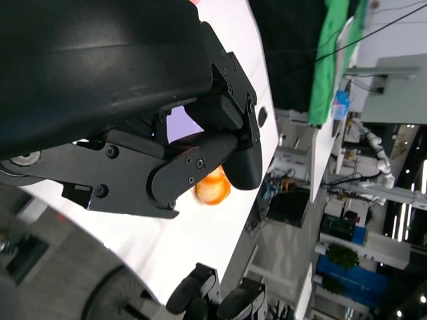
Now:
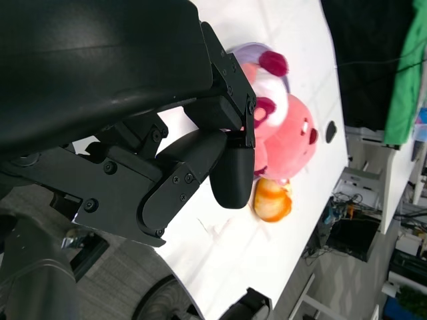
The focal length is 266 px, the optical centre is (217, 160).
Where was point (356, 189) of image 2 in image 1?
[290, 164]
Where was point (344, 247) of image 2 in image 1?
[282, 217]
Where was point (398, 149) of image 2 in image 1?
[320, 127]
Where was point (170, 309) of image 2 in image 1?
[122, 299]
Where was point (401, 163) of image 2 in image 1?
[324, 140]
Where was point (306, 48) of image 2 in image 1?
[235, 41]
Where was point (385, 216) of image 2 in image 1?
[313, 187]
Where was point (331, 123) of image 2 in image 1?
[262, 108]
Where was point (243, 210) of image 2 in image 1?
[186, 196]
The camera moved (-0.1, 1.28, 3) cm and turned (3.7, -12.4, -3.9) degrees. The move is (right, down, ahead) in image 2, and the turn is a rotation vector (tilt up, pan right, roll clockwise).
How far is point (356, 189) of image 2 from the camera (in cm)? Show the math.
Match in image 1: (290, 164)
Lens distortion: small
Corrected for the turn = (290, 164) rotated by (-3.7, 12.4, 3.9) degrees = (356, 190)
Disparity in y = 190 − 189 = 1 px, too small to triangulate
Estimated depth ≈ 272.7 cm
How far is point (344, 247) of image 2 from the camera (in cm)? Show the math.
Match in image 1: (282, 217)
Lens distortion: small
Corrected for the turn = (282, 217) rotated by (-3.7, 12.4, 3.9) degrees = (344, 248)
Disparity in y = 248 − 247 = 1 px, too small to triangulate
Estimated depth ≈ 269.1 cm
